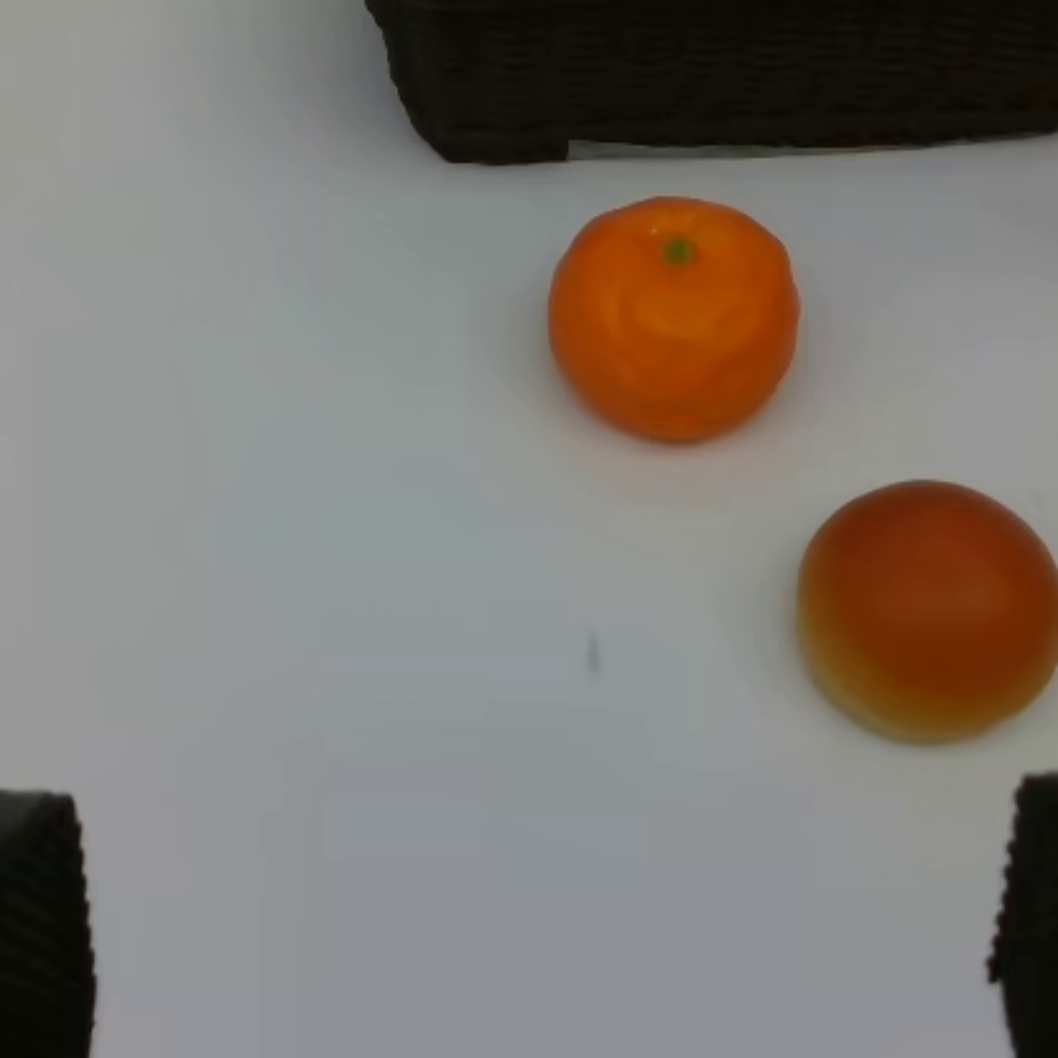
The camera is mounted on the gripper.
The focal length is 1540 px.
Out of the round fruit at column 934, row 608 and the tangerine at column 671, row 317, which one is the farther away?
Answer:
tangerine
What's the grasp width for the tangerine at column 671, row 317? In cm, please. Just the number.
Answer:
6.7
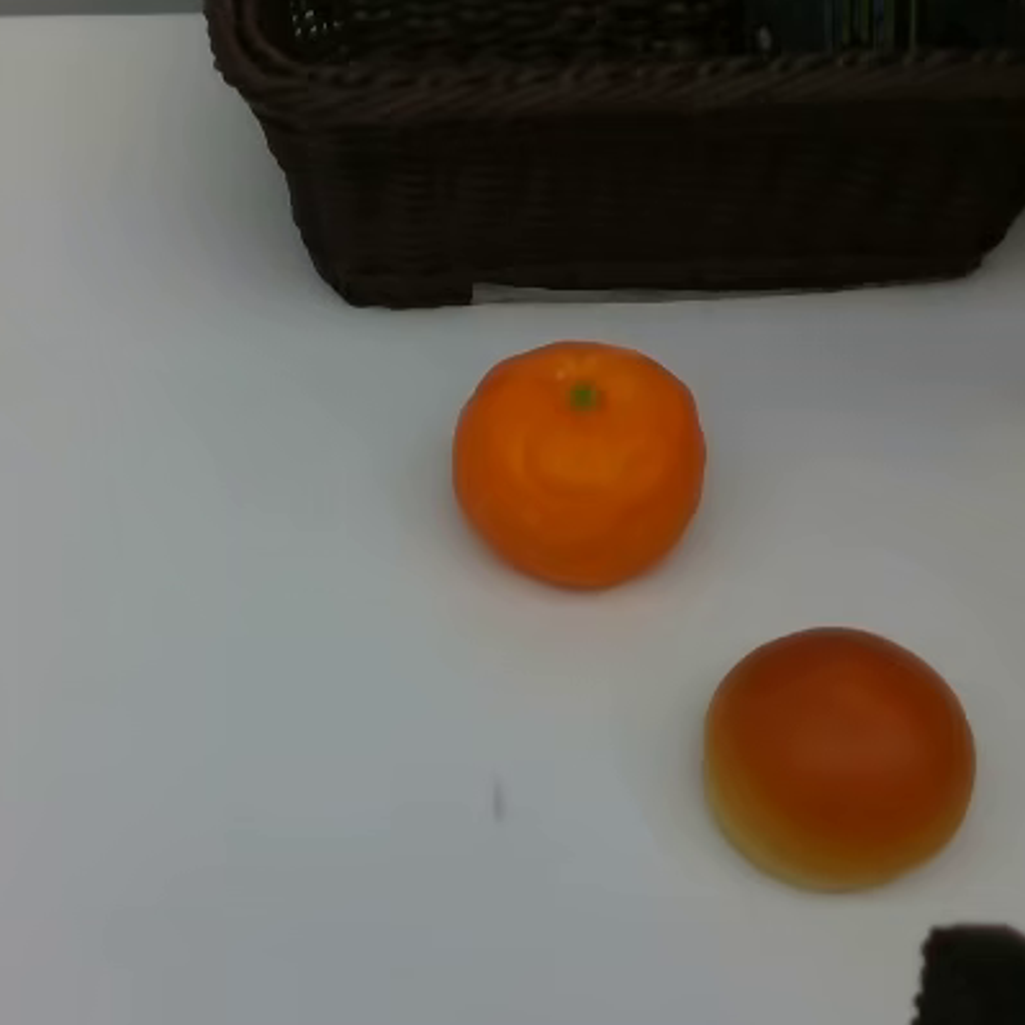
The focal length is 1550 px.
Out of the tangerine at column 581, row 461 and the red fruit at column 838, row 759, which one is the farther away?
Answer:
tangerine
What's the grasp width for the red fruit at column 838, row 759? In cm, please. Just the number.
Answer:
6.1
